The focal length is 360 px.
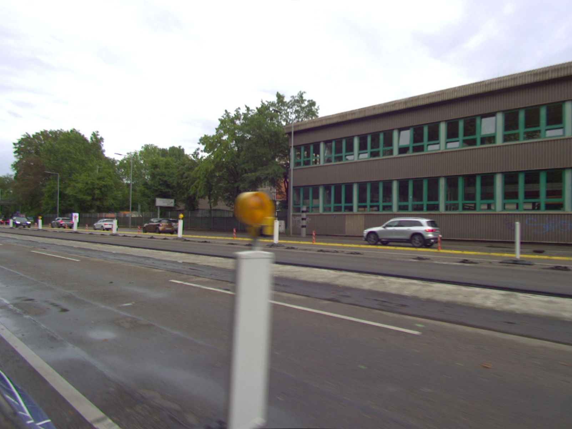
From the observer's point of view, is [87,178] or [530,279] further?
[87,178]

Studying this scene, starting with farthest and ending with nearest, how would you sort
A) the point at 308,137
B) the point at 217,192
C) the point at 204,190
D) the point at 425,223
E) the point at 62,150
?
the point at 62,150 → the point at 204,190 → the point at 217,192 → the point at 308,137 → the point at 425,223

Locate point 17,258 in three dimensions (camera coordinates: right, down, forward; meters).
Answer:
(-7.71, 1.22, 10.52)

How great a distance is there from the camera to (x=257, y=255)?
1195 centimetres

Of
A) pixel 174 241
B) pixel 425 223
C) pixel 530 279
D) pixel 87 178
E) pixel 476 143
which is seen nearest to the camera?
pixel 530 279

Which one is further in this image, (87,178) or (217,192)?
(87,178)

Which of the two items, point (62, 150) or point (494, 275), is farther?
point (62, 150)

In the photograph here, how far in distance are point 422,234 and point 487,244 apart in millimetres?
3652

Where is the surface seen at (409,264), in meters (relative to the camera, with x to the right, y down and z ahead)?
(3.18, 1.26, 9.11)

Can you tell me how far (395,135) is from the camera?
27.6 m

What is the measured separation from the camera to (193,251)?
42.2ft

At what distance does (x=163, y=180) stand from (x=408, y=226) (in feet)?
124

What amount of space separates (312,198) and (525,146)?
1709cm

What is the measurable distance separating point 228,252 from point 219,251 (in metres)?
0.60

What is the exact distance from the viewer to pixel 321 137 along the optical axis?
107 ft

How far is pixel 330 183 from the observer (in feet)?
107

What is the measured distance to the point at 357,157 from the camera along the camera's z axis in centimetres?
2970

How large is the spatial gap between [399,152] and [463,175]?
5045 mm

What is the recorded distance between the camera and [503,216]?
22360 millimetres

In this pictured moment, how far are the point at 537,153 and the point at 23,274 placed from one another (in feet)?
83.0

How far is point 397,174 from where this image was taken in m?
27.3

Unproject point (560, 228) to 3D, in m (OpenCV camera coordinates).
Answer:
(16.10, 0.83, 20.42)

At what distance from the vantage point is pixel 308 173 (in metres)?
33.2
